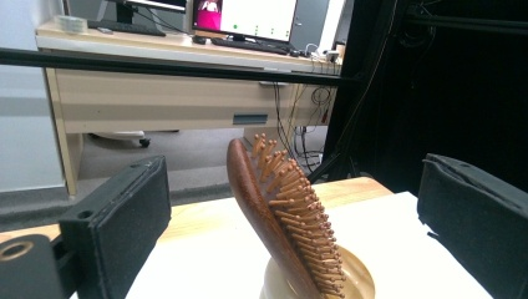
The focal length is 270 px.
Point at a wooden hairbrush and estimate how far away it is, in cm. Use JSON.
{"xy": [280, 207], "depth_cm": 14.4}
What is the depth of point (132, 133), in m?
1.760
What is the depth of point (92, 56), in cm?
84.3
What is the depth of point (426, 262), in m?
0.398
